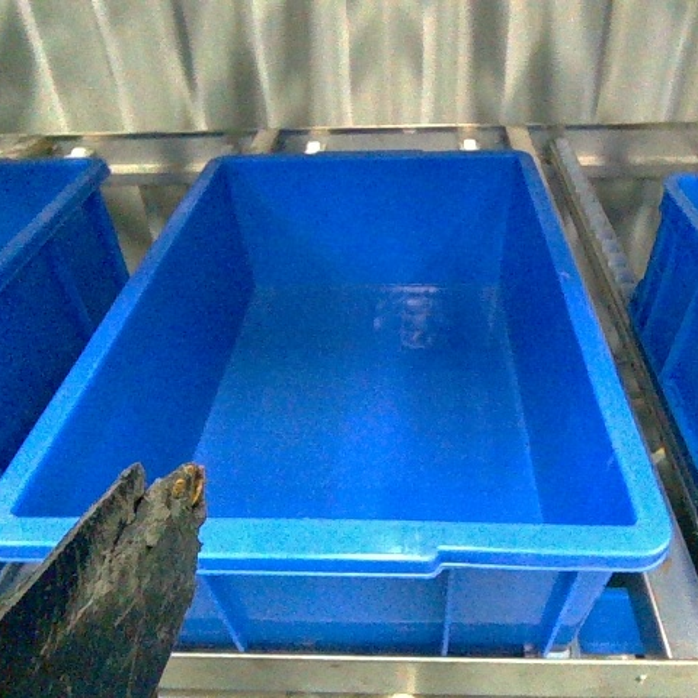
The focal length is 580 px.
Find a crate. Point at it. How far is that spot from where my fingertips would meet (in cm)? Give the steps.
Where the fingertips would meet: at (447, 486), depth ≈ 10.0 cm
Crate: at (358, 333), depth ≈ 69.0 cm
Ahead = object depth − fingertip depth = 69.0 − 10.0 = 59.0 cm
Right of the fingertips ≈ -6.0 cm
Down from the fingertips ≈ -4.9 cm
Distance = √(ahead² + right² + down²) = √(59.0² + (-6.0)² + (-4.9)²) = 59.5 cm
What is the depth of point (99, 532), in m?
0.079
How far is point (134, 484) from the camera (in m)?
0.085
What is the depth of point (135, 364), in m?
0.437
